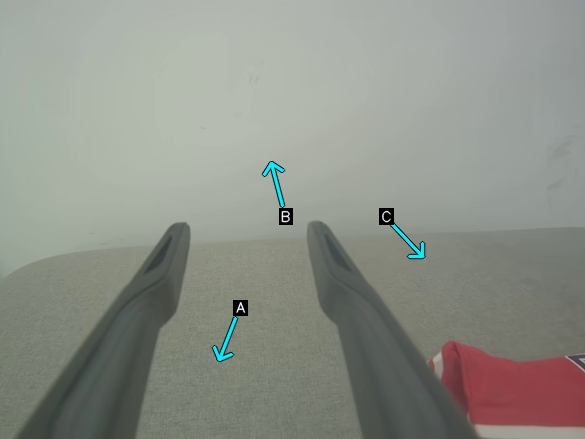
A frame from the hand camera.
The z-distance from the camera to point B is 633 millimeters.
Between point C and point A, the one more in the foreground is point A.
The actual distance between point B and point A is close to 437 millimeters.
